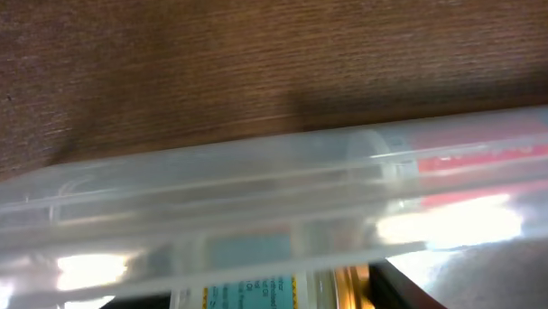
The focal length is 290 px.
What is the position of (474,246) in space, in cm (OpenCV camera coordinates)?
(10.4, 4.8, 15.0)

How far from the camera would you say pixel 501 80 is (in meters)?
0.13

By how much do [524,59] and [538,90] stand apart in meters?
0.02

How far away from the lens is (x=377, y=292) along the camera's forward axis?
0.07 meters

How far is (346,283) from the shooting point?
0.08 meters

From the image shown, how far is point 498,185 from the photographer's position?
0.484ft

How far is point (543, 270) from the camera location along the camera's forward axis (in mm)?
156

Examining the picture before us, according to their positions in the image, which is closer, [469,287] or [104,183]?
[104,183]

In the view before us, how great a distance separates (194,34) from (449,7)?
109 mm

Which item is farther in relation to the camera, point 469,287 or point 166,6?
point 469,287

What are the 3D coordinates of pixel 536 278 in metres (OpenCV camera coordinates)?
(0.143, 0.067, 0.156)

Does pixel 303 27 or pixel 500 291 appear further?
pixel 500 291

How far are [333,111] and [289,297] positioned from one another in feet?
0.28

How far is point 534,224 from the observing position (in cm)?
15.0

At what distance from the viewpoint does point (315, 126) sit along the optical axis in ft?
0.43

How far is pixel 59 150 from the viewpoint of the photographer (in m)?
0.12

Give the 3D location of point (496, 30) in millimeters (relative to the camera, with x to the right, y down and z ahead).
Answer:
(99, -55, 128)

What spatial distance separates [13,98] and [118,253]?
0.08 meters

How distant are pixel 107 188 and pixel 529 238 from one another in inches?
8.30

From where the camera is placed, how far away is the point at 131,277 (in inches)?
5.47

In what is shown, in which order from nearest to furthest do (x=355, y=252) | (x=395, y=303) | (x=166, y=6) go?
1. (x=395, y=303)
2. (x=166, y=6)
3. (x=355, y=252)

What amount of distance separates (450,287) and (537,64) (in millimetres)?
117

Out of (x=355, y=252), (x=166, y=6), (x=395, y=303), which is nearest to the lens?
(x=395, y=303)
